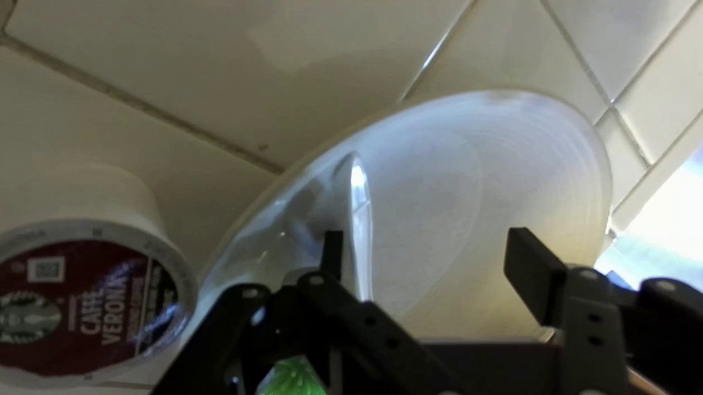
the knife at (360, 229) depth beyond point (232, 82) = 2.6 cm.
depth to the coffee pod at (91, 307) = 9.7 cm.
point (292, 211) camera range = 14.6 cm.
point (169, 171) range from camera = 13.5 cm.
